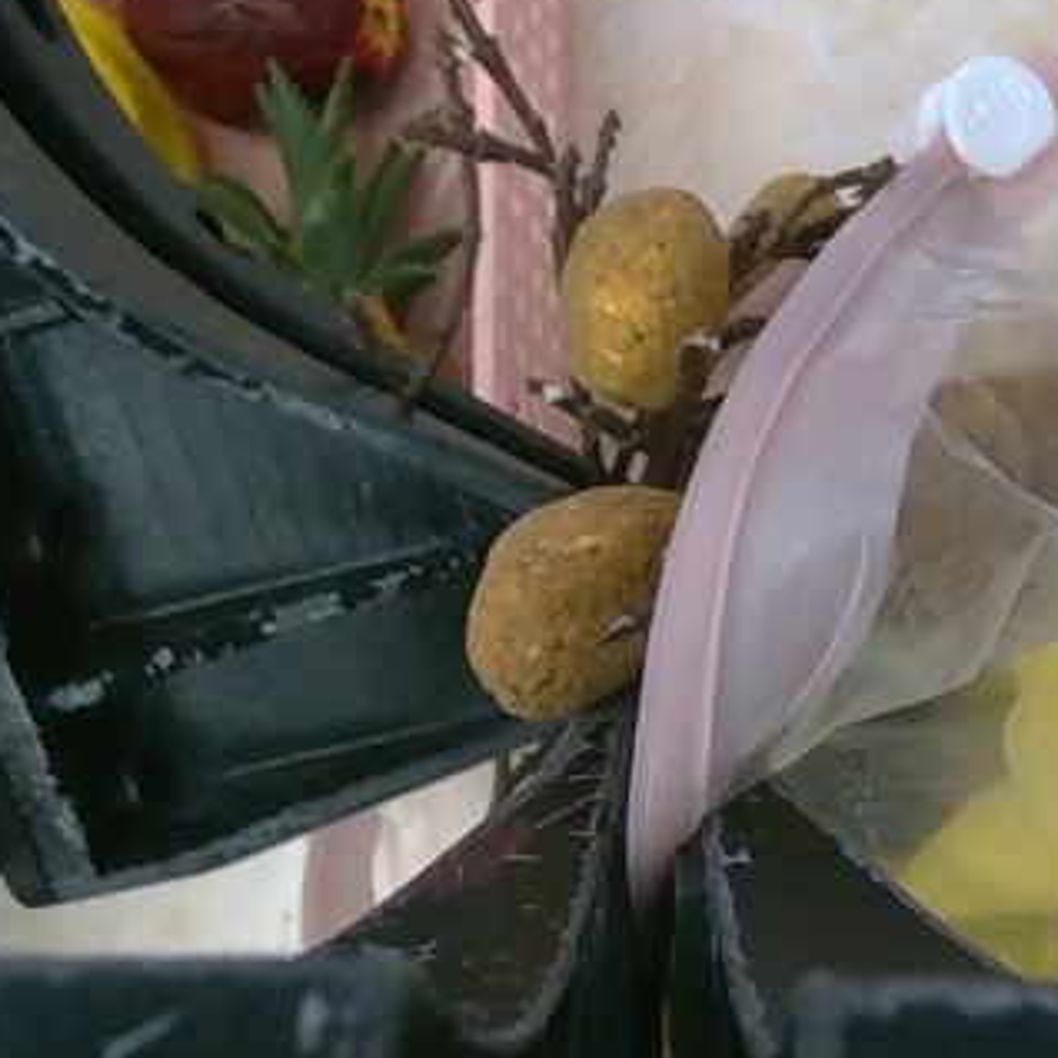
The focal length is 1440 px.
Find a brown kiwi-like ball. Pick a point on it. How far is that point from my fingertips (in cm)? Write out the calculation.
Where the fingertips would meet: at (664, 691), depth ~ 14.9 cm
Brown kiwi-like ball: at (570, 580), depth ~ 12.4 cm
Ahead = object depth - fingertip depth = 12.4 - 14.9 = -2.5 cm
Right of the fingertips ~ -0.7 cm
Down from the fingertips ~ -1.3 cm
Straight-line distance = sqrt(ahead**2 + right**2 + down**2) = sqrt((-2.5)**2 + (-0.7)**2 + (-1.3)**2) = 2.9 cm
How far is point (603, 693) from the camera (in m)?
0.130
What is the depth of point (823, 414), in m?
0.124
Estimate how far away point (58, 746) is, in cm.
14.7
